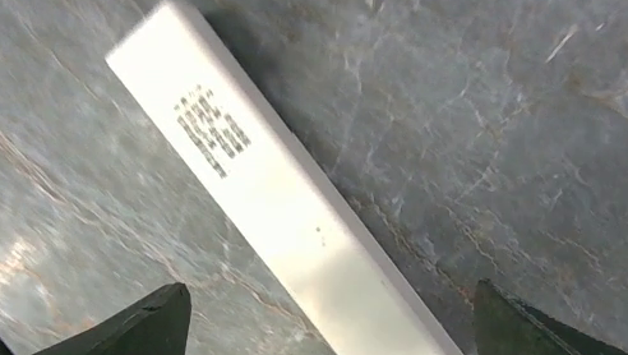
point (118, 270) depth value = 21 cm
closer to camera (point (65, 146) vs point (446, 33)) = point (446, 33)
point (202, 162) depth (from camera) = 17 cm
